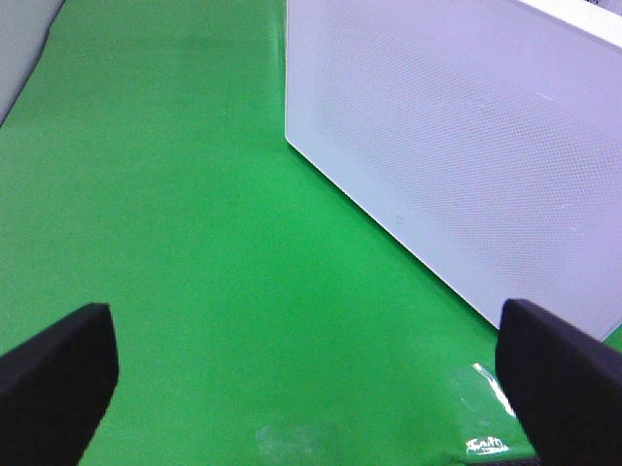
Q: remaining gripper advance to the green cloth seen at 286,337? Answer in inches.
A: 8.3 inches
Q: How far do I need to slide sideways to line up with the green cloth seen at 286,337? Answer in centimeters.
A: left: 1.5 centimeters
